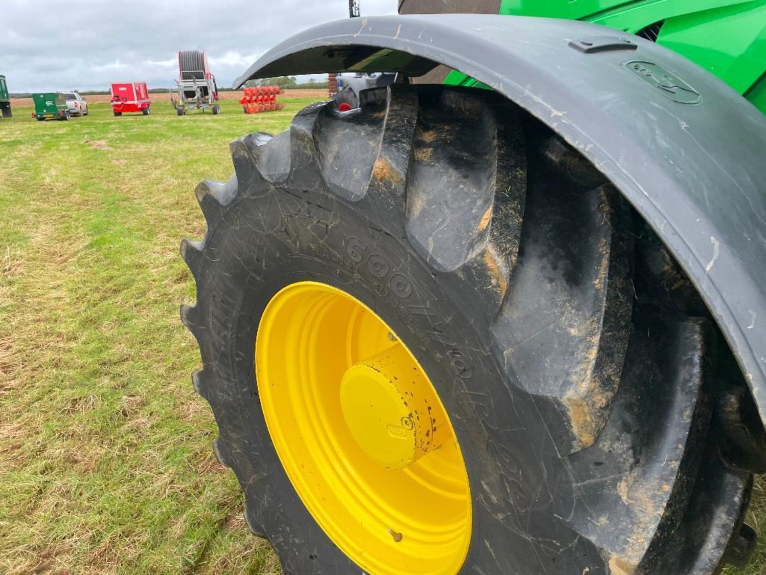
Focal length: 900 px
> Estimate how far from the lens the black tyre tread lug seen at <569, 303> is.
Approximately 4.0ft.
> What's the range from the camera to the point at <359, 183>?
Approximately 4.6ft.
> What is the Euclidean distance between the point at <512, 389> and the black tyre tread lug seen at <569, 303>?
Approximately 0.5ft.
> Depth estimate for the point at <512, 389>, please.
Approximately 4.1ft.
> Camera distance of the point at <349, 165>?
Approximately 4.7ft.
